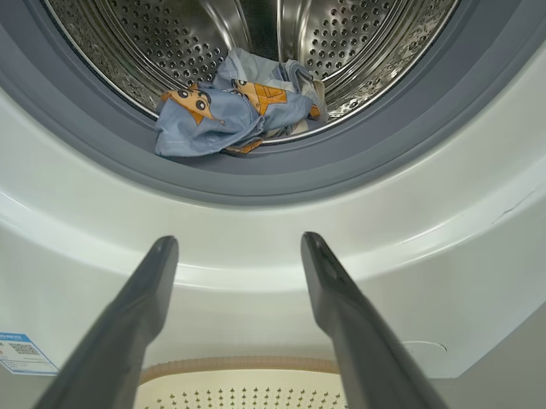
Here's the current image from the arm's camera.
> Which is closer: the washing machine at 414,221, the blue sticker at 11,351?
the washing machine
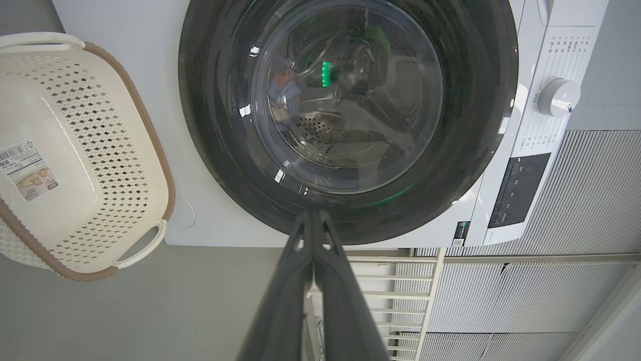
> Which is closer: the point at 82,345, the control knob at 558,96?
the control knob at 558,96
